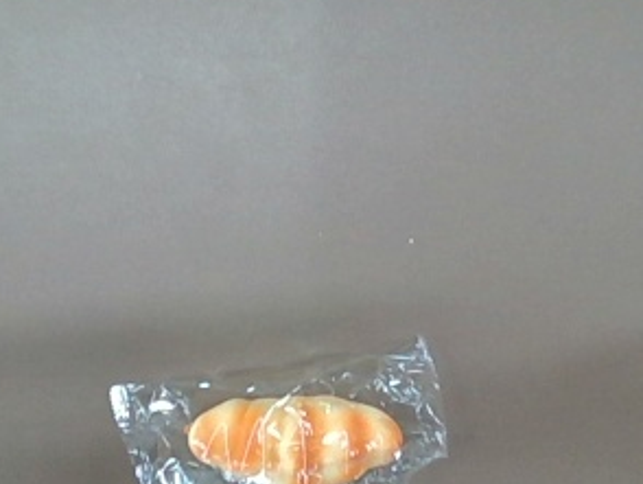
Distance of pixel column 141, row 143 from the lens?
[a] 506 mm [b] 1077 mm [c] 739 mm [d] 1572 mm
[a]
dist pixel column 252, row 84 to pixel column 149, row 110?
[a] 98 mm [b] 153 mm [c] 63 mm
[c]
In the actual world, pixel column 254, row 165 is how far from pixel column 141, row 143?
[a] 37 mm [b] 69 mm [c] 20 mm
[b]
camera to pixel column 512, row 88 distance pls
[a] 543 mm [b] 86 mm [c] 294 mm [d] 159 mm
[a]
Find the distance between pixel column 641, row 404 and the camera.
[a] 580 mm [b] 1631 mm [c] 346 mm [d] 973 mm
[a]
